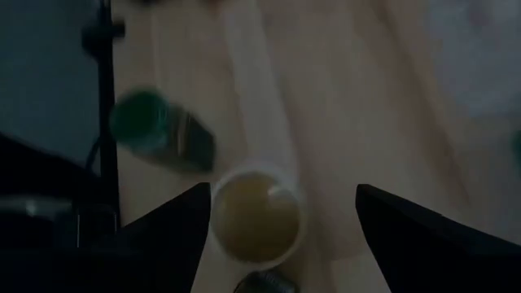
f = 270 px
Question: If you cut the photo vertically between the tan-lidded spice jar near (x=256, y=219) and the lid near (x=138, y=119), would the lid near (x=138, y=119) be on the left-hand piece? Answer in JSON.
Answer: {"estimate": "yes"}

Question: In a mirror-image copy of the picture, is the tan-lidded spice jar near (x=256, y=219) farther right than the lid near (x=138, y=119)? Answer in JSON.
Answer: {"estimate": "no"}

